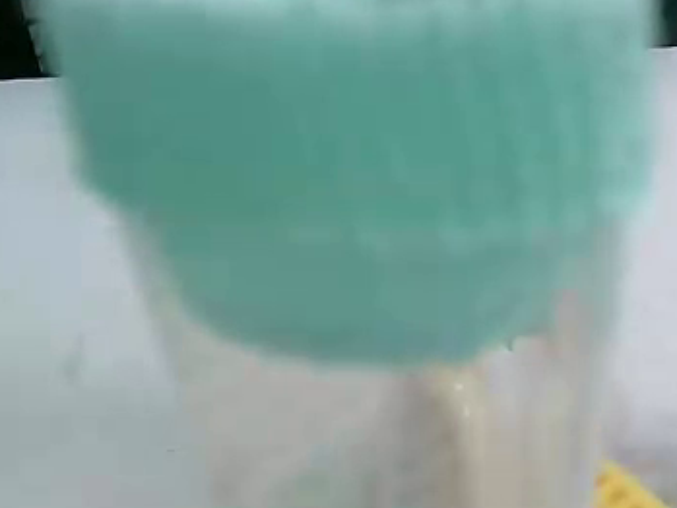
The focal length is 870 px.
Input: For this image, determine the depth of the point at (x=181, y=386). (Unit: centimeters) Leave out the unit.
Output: 30.7
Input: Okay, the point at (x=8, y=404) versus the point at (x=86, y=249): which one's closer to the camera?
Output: point at (x=8, y=404)
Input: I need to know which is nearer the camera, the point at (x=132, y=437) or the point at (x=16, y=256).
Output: point at (x=132, y=437)
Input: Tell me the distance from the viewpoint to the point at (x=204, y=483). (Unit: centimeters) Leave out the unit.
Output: 27.5
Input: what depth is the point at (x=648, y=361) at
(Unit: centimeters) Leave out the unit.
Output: 30.9
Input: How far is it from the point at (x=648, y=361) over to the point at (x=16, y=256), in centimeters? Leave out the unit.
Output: 24.7
